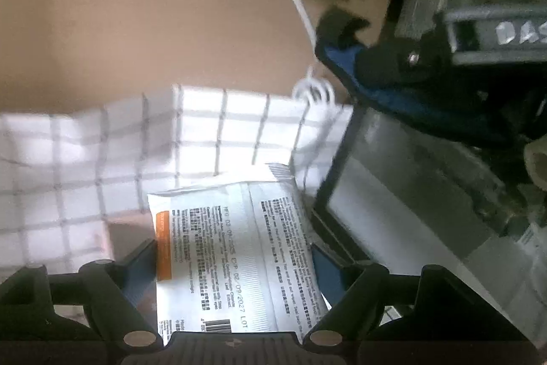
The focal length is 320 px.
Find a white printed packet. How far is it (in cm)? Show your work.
Location: (235, 251)
Endpoints: (157, 260), (311, 249)
Size in pixels = √((311 - 157)² + (260 - 249)²) = 154 px
Physical size ≈ 6.6 cm
Distance = focal length × physical size / size in pixels = 320 × 6.6 / 154 = 13.7 cm
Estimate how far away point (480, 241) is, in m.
0.236
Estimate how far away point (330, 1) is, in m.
0.345
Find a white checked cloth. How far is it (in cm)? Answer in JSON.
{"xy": [20, 179], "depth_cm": 27.5}
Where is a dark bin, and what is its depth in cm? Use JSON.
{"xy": [421, 187], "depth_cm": 29.8}
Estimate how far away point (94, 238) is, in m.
0.321
